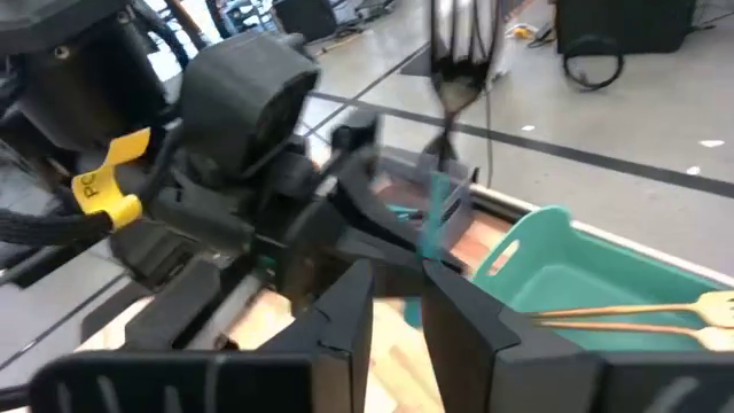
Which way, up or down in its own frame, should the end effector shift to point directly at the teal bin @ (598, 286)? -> down
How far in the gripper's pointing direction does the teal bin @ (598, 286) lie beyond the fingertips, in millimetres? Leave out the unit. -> 224
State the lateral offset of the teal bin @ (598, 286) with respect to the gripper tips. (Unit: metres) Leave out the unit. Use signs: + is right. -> +0.225
